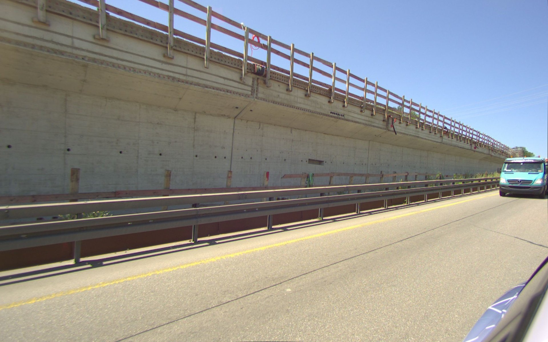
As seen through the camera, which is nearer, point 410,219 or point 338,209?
point 410,219

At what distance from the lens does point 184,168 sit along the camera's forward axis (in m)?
9.32

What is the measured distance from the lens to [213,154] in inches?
395

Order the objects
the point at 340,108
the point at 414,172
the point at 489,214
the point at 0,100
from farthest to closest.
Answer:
the point at 414,172
the point at 340,108
the point at 489,214
the point at 0,100

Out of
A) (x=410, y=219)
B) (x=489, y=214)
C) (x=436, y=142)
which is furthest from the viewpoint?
(x=436, y=142)

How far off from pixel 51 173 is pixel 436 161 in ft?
88.9

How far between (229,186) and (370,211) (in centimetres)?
512

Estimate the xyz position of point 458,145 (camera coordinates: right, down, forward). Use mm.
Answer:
(17501, -2027, 26319)

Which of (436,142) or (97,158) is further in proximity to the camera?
(436,142)

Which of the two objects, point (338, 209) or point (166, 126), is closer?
point (166, 126)

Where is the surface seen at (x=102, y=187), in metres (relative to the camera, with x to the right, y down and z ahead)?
(-4.61, 0.52, 7.75)

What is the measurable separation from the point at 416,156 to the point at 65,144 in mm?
22429

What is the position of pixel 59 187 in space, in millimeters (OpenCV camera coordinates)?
(-5311, 485, 7133)

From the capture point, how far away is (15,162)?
657 centimetres

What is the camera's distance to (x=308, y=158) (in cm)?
1344

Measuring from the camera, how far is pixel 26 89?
662cm

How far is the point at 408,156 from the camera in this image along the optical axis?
21167mm

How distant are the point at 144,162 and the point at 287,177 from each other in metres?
4.74

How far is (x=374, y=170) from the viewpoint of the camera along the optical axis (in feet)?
58.3

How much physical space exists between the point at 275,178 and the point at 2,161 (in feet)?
27.8

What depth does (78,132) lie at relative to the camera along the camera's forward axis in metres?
7.35

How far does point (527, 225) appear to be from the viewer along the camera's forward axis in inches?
298

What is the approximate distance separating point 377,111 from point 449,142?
42.9 feet
